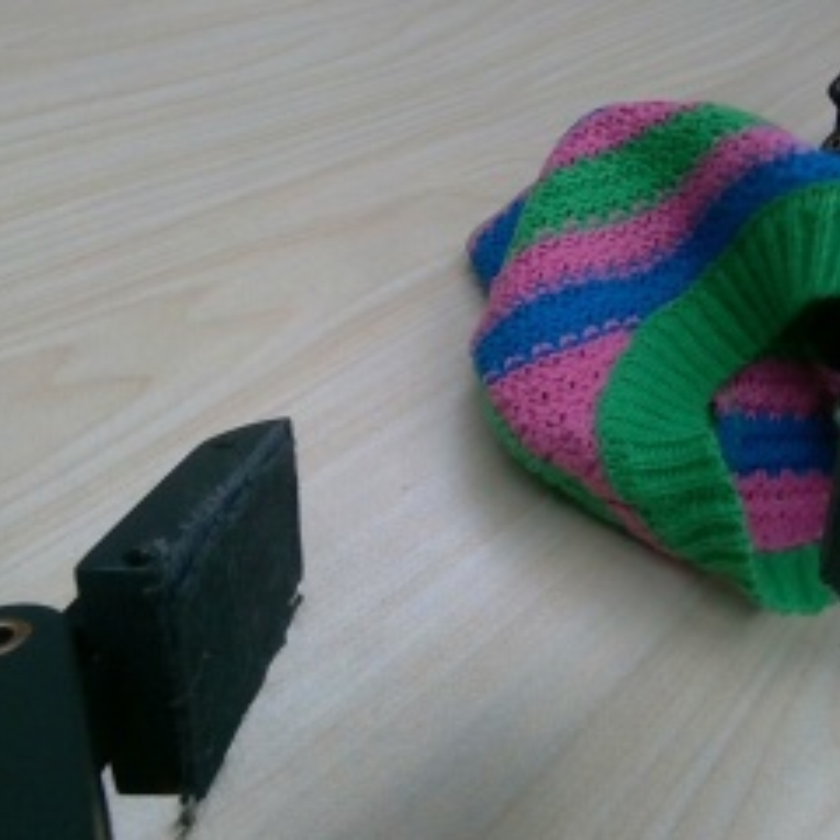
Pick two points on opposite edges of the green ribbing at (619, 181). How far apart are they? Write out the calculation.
Actual size ≈ 5.8 cm
Endpoints: (518, 228), (753, 120)
Size in pixels = sqrt((753 - 518)^2 + (228 - 120)^2) = 259 px
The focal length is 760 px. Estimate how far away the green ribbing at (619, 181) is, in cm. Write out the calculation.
Depth = focal length * actual size / size in pixels = 760 * 5.8 / 259 = 17.0 cm
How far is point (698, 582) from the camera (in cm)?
17.4
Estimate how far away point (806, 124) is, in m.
0.32
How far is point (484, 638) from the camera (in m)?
0.16
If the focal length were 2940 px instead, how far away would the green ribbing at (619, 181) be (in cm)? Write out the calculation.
Depth = focal length * actual size / size in pixels = 2940 * 5.8 / 259 = 65.8 cm
